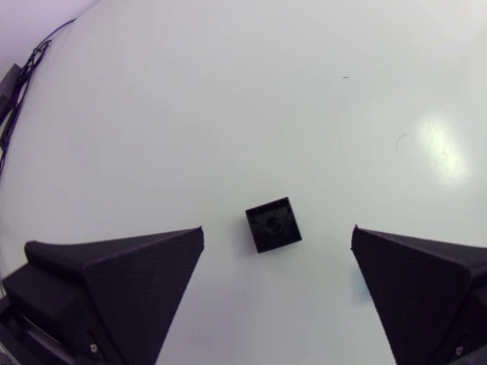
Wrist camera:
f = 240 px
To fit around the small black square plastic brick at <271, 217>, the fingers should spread 0.031 m.
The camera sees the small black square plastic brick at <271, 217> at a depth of 0.162 m.
